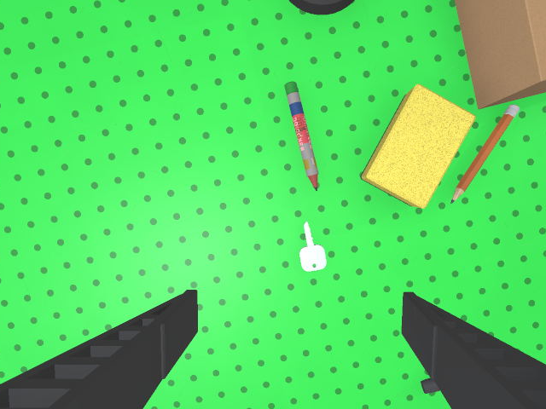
the marker seen at [302, 132] gripper-relative location = 1 millimetre right, then 110 millimetres up, then 158 millimetres forward
jaw alignment to the sponge seen at [417, 146] = 106 millimetres right, then 94 millimetres up
fingertips → the spot at [363, 283] = 185 millimetres
TCP correction for the spot at [473, 164] = 173 millimetres right, then 79 millimetres up
the key L/R of the jaws = Right
gripper tip distance to the pencil seen at [485, 151] = 261 millimetres
forward TCP travel left to the sponge seen at [417, 146] = 136 millimetres
